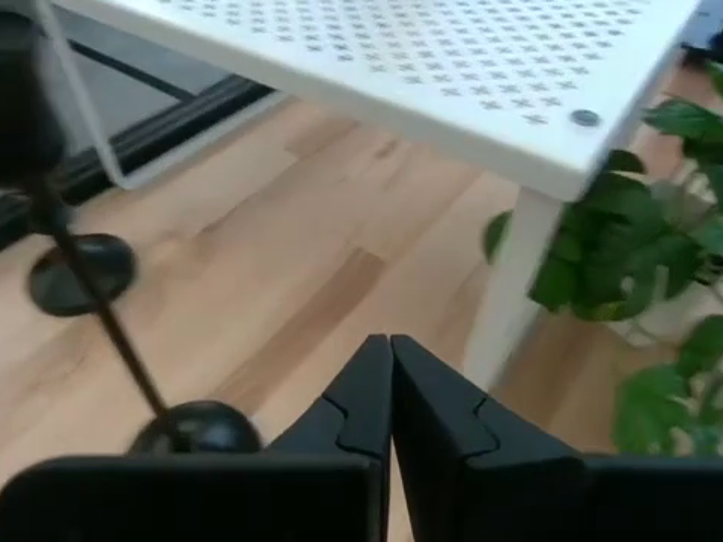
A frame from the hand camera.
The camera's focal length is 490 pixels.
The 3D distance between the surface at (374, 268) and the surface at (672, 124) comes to 188 millimeters.
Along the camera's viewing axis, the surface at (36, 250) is 341 millimeters out.
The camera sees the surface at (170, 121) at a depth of 428 millimeters.
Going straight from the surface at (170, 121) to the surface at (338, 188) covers 166 millimeters.
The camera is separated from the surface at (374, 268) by 342 millimeters.
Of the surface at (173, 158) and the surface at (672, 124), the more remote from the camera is the surface at (173, 158).
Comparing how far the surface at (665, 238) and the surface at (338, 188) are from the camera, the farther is the surface at (338, 188).
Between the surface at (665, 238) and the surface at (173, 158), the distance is 366 millimeters.
